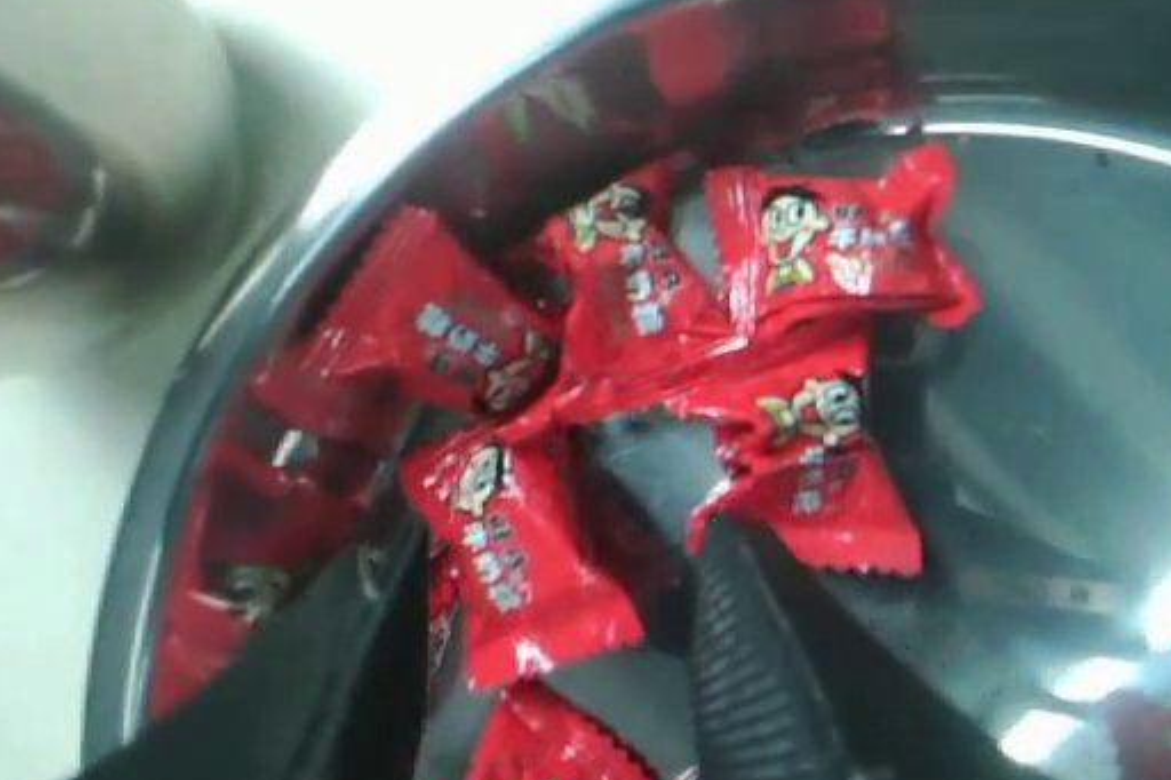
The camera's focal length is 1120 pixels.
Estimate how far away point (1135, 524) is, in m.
0.157
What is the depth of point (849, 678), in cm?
8.4
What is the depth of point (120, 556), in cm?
15.4
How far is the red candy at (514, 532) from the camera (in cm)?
16.0
